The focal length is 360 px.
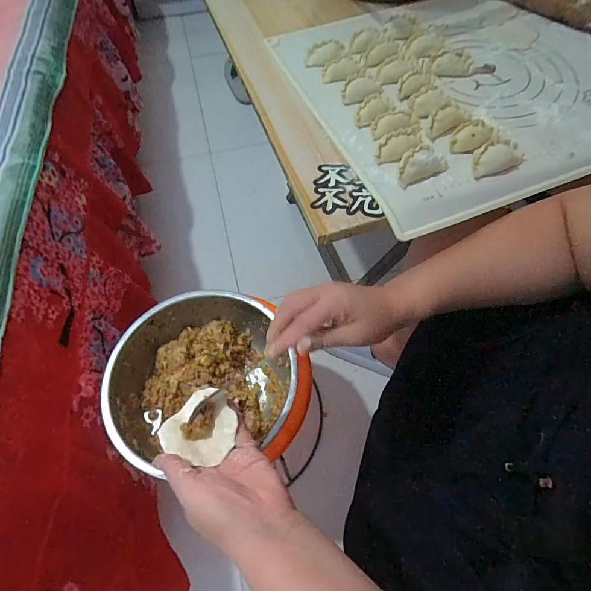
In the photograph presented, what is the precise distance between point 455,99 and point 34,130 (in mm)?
606

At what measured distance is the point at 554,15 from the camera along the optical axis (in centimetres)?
52.1

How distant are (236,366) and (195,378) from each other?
0.060 meters

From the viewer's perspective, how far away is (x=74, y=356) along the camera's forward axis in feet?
1.684

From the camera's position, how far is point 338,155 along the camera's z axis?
1.310 ft

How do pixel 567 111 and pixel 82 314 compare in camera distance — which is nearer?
pixel 567 111

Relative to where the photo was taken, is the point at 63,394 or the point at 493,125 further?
the point at 63,394

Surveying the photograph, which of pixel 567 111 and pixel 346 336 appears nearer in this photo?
pixel 346 336

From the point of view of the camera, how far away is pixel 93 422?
0.512m

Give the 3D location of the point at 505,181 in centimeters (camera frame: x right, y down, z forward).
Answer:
(22.0, -11.9, 37.3)

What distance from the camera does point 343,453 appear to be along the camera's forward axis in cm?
74.7

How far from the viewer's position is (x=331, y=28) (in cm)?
53.4

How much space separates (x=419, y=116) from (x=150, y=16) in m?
1.480

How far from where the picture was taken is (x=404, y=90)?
439 millimetres

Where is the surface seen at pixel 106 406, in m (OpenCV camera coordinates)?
(-0.221, 0.130, 0.415)

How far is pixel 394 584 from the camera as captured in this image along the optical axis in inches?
17.87

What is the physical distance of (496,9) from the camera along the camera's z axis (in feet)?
1.809

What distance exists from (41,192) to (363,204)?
0.483 metres

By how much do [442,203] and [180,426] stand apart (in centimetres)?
33.6

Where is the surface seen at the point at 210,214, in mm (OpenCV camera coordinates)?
(-254, -243, 1069)

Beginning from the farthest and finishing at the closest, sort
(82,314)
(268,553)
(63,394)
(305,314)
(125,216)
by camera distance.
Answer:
(125,216), (82,314), (63,394), (305,314), (268,553)

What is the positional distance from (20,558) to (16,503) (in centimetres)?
5.3

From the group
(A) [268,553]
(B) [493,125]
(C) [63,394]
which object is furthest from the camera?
(C) [63,394]
